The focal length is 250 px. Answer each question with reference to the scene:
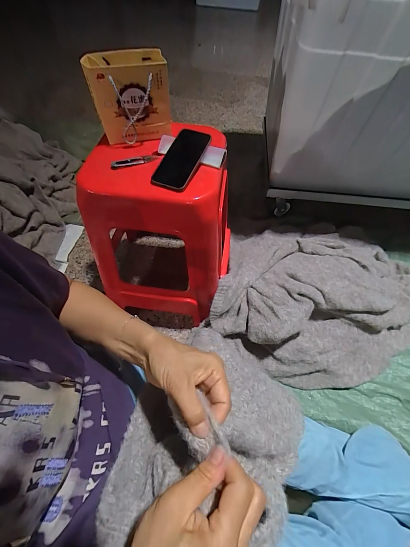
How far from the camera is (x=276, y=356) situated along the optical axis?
2.351 feet

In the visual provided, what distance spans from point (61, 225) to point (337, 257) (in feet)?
3.434

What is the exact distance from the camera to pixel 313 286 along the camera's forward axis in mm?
708

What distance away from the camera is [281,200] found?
1027mm

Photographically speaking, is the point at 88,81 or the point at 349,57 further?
the point at 349,57

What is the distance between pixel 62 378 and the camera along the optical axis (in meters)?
0.259

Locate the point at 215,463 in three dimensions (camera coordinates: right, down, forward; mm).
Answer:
(10, 172, 229)

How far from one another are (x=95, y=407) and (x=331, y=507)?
50.6cm

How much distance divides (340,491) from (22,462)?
1.750ft

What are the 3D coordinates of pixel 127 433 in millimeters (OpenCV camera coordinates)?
(-96, 196, 310)

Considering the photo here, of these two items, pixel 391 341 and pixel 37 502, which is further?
pixel 391 341

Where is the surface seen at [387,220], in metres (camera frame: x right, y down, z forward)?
(0.788, -0.228, 1.089)

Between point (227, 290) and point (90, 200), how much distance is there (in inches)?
16.45

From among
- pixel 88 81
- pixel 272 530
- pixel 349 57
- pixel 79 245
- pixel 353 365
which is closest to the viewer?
pixel 272 530

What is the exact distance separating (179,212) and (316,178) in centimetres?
68.0

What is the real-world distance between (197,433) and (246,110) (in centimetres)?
188.5

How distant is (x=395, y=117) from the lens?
28.18 inches

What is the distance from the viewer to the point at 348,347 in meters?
0.732

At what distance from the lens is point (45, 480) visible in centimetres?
23.9

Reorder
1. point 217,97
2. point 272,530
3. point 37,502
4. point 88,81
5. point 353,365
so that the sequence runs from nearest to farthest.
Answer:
point 37,502 → point 272,530 → point 88,81 → point 353,365 → point 217,97

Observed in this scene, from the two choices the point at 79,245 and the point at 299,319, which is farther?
the point at 79,245

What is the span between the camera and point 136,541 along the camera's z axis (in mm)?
196

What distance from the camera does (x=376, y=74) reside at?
63.6 centimetres
